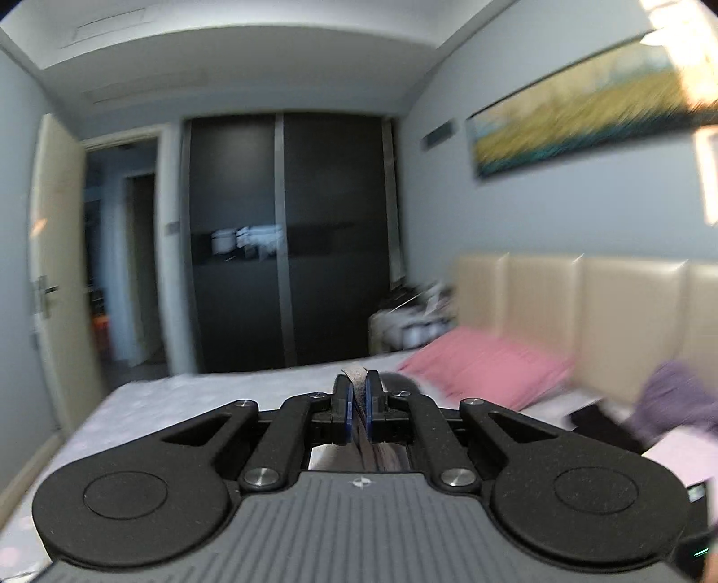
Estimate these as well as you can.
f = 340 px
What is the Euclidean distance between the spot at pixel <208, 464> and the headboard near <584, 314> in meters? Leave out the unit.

1.398

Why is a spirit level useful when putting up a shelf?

Its bubble shows whether the shelf is horizontal.

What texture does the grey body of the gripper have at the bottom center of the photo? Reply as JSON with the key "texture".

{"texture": "parallel ridges"}

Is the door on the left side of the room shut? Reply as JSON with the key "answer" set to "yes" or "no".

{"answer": "no"}

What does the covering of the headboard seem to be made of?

Cream leather or faux leather

